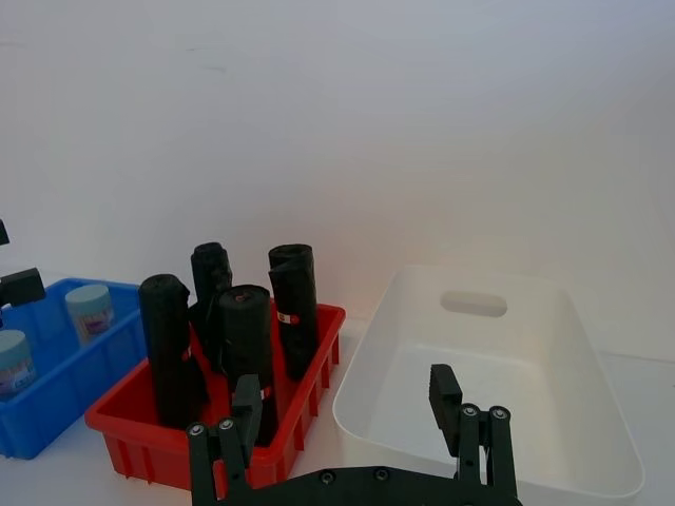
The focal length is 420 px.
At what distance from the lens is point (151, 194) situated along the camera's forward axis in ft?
2.120

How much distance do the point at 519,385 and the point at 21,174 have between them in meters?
0.832

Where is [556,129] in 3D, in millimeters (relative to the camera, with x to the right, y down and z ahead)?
(245, -138, 458)

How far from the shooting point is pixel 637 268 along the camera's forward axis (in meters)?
0.485

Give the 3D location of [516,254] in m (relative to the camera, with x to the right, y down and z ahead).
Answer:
(0.227, 0.001, 0.521)

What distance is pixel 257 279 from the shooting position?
652 mm

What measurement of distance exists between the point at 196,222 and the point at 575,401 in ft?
1.772

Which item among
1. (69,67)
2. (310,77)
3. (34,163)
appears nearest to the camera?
(310,77)

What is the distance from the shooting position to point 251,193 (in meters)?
0.596

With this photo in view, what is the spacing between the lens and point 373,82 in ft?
1.625

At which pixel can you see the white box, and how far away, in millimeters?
(605, 432), 297 millimeters

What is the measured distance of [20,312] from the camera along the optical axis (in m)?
0.527

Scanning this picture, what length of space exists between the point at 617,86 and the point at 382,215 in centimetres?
29.1

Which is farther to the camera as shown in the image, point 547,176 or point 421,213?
point 421,213

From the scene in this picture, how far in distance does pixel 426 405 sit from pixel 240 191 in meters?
0.379

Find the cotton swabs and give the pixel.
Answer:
(89,310)

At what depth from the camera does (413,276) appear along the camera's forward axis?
520 millimetres

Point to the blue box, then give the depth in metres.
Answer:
(64,416), 0.421 metres

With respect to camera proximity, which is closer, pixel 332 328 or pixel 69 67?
pixel 332 328

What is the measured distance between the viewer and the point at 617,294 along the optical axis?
50.3 cm
